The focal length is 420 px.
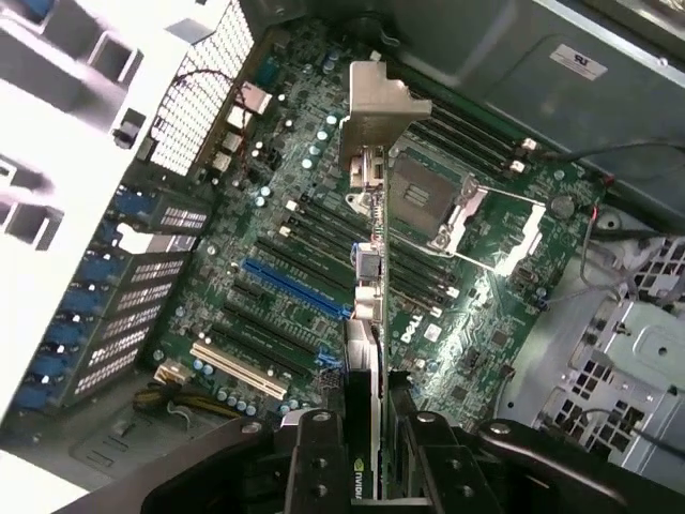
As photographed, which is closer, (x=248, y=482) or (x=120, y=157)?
(x=248, y=482)

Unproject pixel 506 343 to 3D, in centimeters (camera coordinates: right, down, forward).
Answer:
(14.2, 7.0, 36.1)

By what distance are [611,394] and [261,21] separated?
0.385 m

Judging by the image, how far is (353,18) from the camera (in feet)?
1.064

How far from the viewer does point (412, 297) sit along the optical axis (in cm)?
35.4

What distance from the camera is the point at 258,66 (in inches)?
13.12

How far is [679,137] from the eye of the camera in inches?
10.19

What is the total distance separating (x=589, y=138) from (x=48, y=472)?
1.333 ft

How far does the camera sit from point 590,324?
0.378 m

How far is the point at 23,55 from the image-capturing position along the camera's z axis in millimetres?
291

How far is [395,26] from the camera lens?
0.314m

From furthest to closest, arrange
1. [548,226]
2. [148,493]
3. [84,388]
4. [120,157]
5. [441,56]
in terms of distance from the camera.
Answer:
[548,226] → [441,56] → [84,388] → [120,157] → [148,493]

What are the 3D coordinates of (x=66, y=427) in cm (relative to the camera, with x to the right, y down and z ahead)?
(-16.3, 9.8, 24.8)

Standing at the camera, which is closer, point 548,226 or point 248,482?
point 248,482

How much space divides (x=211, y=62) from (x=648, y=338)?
339 millimetres

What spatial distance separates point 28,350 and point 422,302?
0.875 ft

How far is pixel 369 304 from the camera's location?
0.158m
